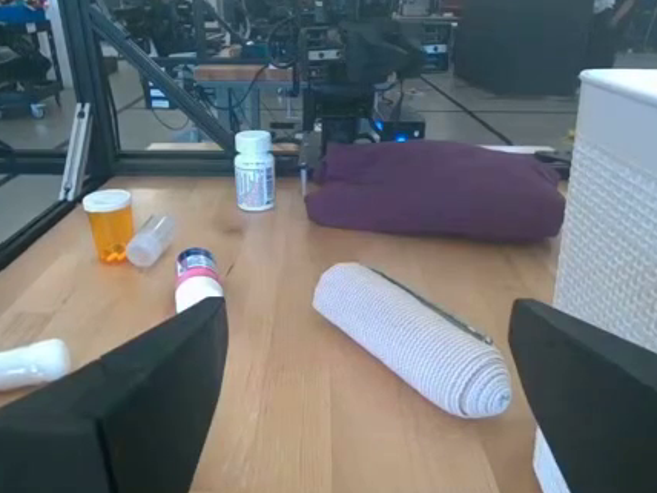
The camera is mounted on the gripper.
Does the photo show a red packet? nope
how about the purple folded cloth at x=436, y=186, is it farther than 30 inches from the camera nope
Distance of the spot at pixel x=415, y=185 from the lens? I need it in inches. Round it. 22 inches
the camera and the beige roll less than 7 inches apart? nope
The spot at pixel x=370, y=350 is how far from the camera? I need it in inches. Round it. 14 inches
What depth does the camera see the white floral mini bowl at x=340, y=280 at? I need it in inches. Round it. not in the image
